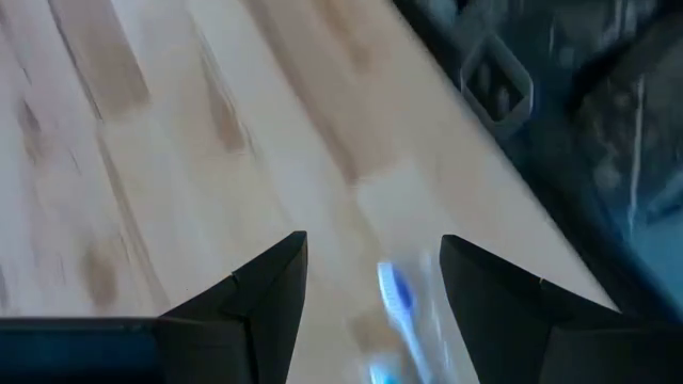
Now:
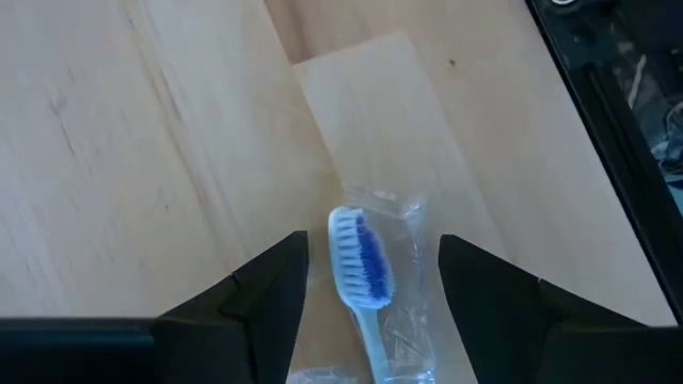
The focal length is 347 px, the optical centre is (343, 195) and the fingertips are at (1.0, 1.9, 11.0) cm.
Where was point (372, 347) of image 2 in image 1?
[411, 348]
